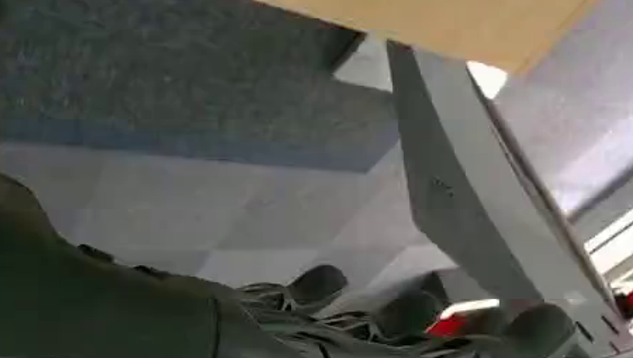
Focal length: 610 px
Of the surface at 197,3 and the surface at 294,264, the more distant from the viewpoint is the surface at 294,264.
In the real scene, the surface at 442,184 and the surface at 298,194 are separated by 0.8 m, point to point.
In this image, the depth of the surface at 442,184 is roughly 1.4 m.
